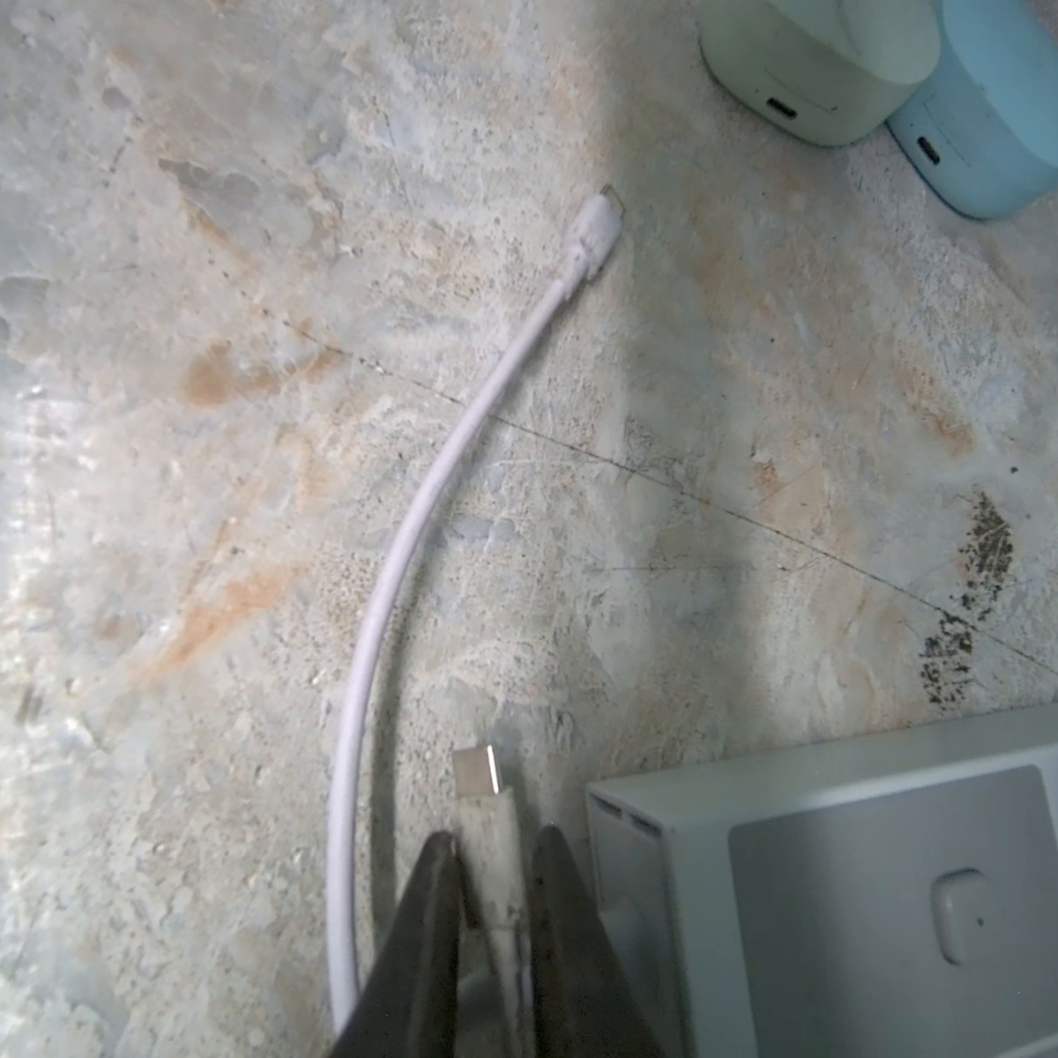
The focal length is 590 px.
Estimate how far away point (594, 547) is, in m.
0.129
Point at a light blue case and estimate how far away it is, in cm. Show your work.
Pixel: (995, 130)
Opposite edges: (941, 44), (1048, 192)
Size in pixels = √((1048 - 941)² + (192 - 44)²) = 183 px
Physical size ≈ 4.8 cm
Depth = focal length × physical size / size in pixels = 590 × 4.8 / 183 = 15.5 cm
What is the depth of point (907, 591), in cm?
14.8
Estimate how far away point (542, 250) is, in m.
0.140
